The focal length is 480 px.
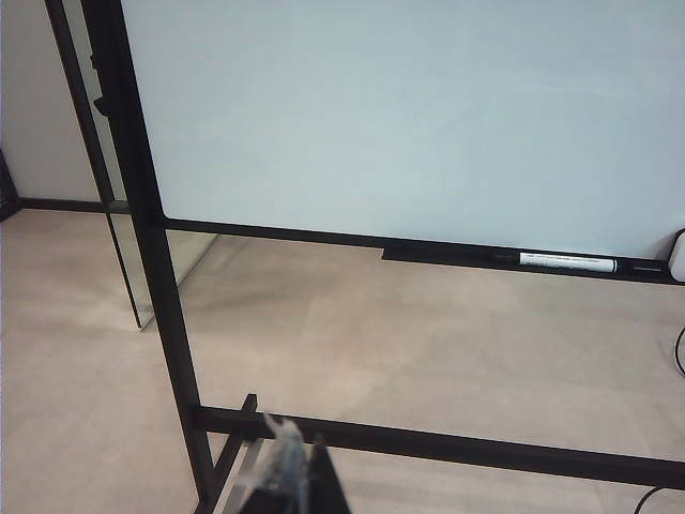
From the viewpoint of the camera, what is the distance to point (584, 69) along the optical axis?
48.3cm

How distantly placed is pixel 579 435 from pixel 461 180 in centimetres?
92.9

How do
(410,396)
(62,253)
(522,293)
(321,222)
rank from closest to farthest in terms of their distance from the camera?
(321,222)
(410,396)
(522,293)
(62,253)

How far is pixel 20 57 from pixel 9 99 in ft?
0.677

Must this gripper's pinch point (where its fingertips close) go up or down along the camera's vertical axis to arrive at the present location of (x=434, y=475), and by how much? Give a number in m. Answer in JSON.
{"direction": "down", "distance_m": 0.453}

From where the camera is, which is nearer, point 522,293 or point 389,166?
point 389,166

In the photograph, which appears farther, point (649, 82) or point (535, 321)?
point (535, 321)

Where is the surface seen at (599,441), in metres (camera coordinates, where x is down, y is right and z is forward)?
(0.442, 0.597, 1.176)

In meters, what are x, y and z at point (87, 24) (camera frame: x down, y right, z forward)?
(-0.248, -0.280, 0.515)

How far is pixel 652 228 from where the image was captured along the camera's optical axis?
1.815 ft

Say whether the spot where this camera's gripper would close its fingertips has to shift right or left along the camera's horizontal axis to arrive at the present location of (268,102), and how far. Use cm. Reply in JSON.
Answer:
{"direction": "left", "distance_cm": 8.5}

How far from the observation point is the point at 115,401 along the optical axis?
130.3 cm

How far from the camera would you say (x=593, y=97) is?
49.5cm

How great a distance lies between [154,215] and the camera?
2.104 ft

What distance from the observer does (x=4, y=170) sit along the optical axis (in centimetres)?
224.0

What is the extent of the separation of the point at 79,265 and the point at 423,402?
4.767 ft

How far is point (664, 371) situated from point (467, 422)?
622 mm

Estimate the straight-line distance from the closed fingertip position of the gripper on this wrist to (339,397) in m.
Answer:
1.255

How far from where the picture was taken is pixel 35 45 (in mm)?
1941

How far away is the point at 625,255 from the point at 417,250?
0.241 metres

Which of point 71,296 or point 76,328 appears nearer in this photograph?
point 76,328

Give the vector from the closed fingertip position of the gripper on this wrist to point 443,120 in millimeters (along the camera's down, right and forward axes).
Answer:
(-188, 109, 433)

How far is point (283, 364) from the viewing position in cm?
141.5

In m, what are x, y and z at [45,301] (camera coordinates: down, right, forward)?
(0.151, -1.071, 1.707)

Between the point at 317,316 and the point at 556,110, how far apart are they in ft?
3.965

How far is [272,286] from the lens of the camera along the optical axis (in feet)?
5.826

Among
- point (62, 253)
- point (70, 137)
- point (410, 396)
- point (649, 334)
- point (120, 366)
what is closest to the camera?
point (410, 396)
